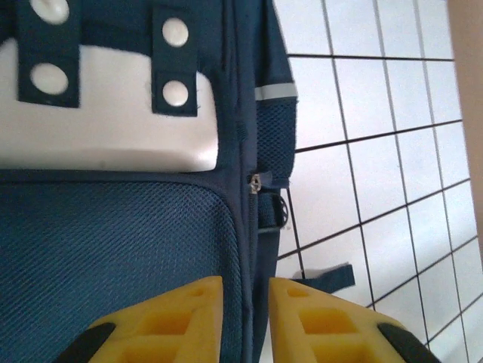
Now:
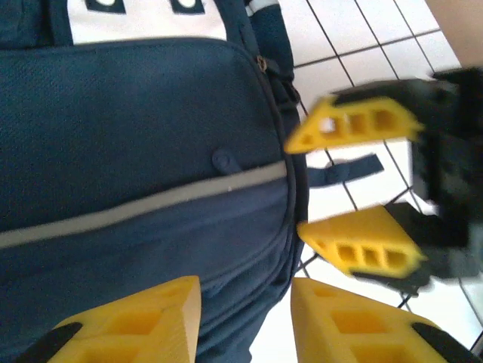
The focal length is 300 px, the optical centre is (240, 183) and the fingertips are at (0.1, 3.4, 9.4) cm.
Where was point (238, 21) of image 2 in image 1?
[241, 132]
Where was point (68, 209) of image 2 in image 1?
out of view
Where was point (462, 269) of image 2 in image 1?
out of view
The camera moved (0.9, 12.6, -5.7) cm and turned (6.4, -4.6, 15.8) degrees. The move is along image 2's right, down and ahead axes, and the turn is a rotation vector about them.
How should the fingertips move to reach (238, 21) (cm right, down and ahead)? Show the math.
In image 1: (241, 132)
Lens distortion: small
Without the rotation = (241, 132) rotated by (-6.4, 4.6, -15.8) degrees = (255, 164)
Disparity in y = 164 - 21 = 143 px
Pixels from centre = 164 - 183 = -19 px
Depth = (focal length * move down - pixels from centre * move ahead) / disparity = (300 * 12.6 - (-19) * (-5.7)) / 143 = (3780 - 108.3) / 143 = 3671.7 / 143 = 25.7 cm
Right of the camera = (x - centre x) * depth / focal length = (238 - 240) * 25.7 / 300 = -0.2 cm
Down from the camera = (y - centre y) * depth / focal length = (21 - 183) * 25.7 / 300 = -13.9 cm
Offset = (right, down, depth) - fingertips = (-0.2, -13.9, 25.7) - (0.1, 3.4, 9.4) = (-0.3, -17.3, 16.3) cm
Between the fingers? no
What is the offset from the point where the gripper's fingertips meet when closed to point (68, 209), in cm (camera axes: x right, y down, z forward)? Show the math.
In image 1: out of view, so can't triangulate
Estimated depth: about 16.0 cm
Right of the camera = (x - centre x) * depth / focal length = (68 - 240) * 16.0 / 300 = -9.2 cm
Down from the camera = (y - centre y) * depth / focal length = (209 - 183) * 16.0 / 300 = 1.4 cm
Offset = (right, down, depth) - fingertips = (-9.2, 1.4, 16.0) - (0.1, 3.4, 9.4) = (-9.3, -2.0, 6.6) cm
Between the fingers? no
